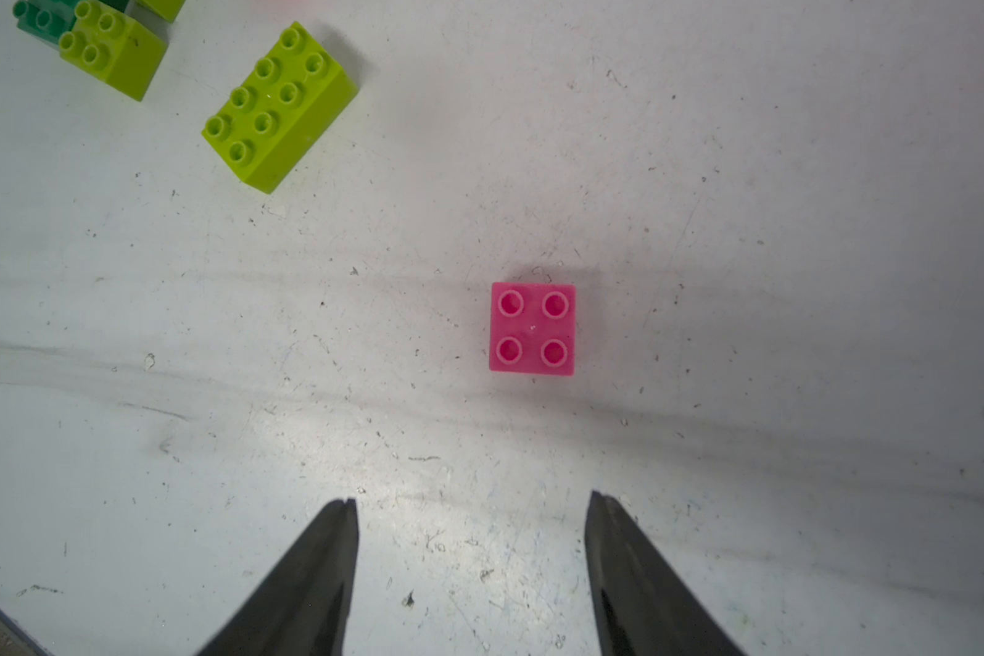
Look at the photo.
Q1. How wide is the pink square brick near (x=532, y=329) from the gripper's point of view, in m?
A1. approx. 0.03 metres

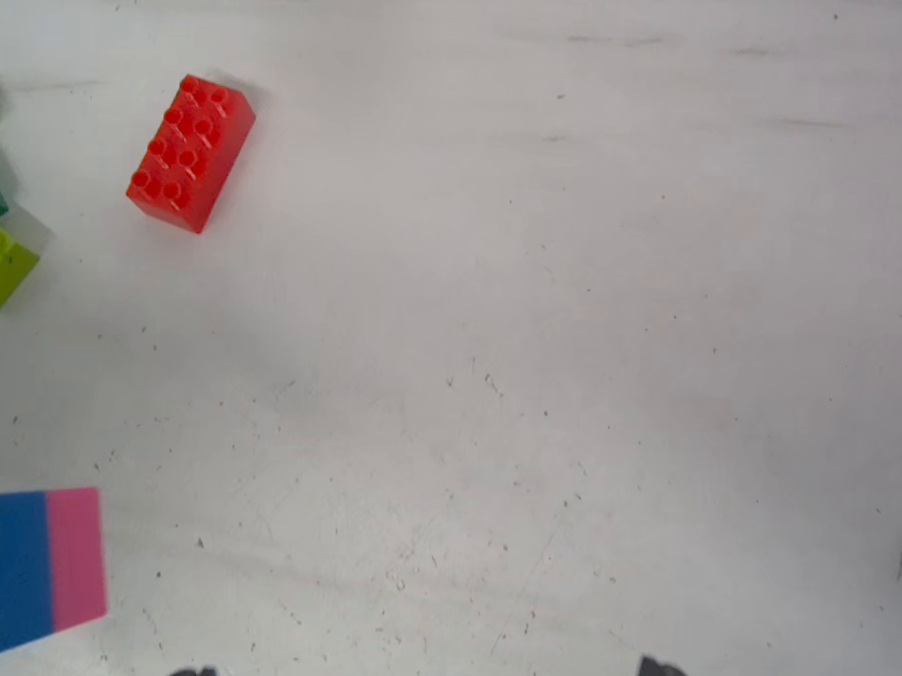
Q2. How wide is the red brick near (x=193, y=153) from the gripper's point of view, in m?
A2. approx. 0.04 metres

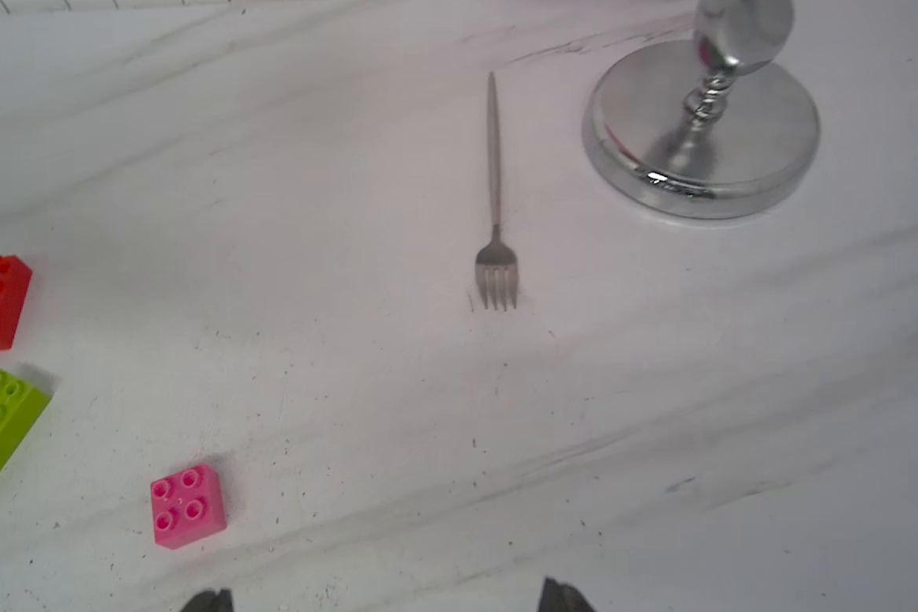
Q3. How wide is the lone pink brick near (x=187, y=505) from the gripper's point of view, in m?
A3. approx. 0.04 metres

